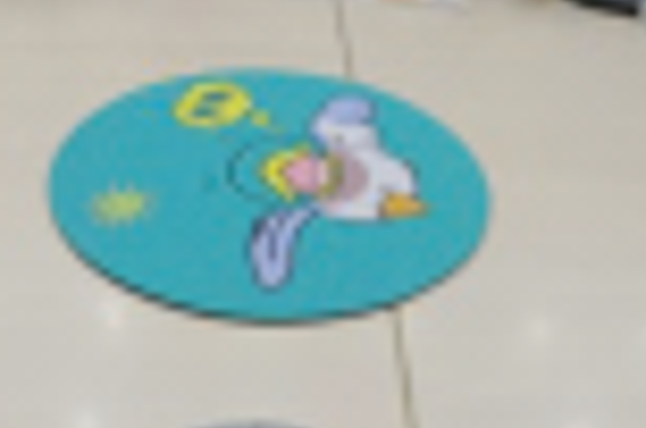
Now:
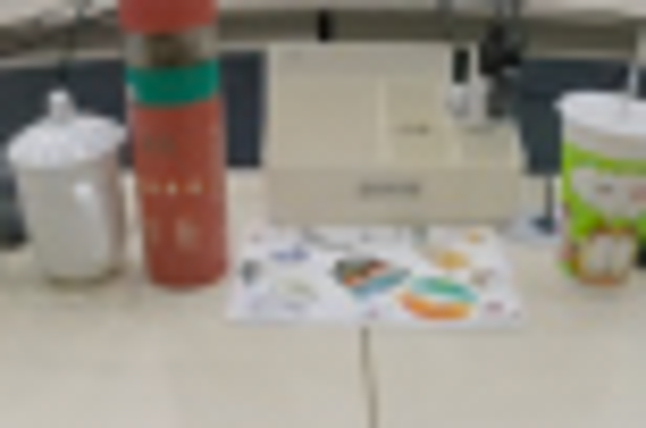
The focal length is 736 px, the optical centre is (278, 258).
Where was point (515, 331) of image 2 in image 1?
[459, 12]
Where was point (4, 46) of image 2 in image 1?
out of view
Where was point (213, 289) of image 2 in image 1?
out of view
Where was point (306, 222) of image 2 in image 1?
out of view
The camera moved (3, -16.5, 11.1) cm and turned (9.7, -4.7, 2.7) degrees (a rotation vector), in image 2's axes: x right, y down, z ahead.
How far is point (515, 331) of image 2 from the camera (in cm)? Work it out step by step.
In image 1: (459, 12)
Lens distortion: too large to triangulate
Estimated depth ~ 48.2 cm
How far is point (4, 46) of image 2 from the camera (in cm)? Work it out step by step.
In image 1: out of view, so can't triangulate
Estimated depth ~ 162.8 cm
